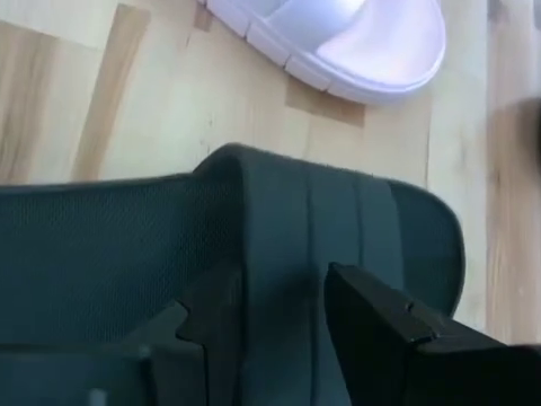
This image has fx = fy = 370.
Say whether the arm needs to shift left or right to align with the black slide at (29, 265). That's left.
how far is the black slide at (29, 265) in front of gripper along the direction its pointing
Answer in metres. About 0.008 m.
